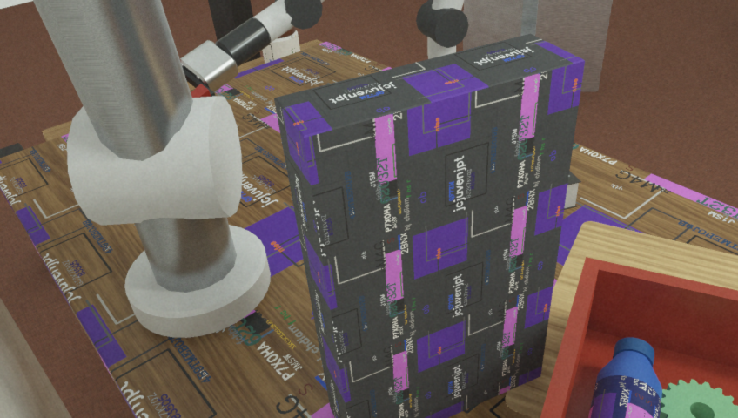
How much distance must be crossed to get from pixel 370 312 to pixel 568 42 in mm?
2115

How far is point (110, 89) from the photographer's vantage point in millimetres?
449

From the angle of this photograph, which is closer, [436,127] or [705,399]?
[436,127]

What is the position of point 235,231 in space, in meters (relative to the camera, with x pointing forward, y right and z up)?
(0.662, -0.145, -0.024)

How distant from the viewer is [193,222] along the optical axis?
0.550m

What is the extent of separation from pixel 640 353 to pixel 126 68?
0.446m

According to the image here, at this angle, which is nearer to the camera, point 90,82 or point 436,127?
point 436,127

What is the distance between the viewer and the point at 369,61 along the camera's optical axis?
3.621 feet

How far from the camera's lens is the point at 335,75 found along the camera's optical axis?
1.065m

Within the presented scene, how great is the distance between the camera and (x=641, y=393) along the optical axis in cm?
43.9

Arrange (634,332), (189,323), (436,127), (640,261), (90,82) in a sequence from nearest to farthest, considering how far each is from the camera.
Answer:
(436,127) → (90,82) → (634,332) → (189,323) → (640,261)

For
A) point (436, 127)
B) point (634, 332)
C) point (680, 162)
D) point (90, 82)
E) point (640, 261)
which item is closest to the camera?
point (436, 127)

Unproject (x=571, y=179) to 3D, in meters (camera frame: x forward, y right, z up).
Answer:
(0.692, 0.230, 0.033)

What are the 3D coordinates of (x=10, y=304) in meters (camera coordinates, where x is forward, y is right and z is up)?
(1.618, -0.951, -0.253)

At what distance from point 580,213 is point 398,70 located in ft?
1.362

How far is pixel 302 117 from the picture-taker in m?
0.320

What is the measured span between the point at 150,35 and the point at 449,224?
25.8 cm

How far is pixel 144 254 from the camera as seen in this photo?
64.1 centimetres

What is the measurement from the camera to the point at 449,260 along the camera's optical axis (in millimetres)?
395

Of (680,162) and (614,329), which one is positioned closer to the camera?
(614,329)

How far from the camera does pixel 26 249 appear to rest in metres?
1.809

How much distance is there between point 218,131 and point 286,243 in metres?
0.202

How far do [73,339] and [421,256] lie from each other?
1379 mm
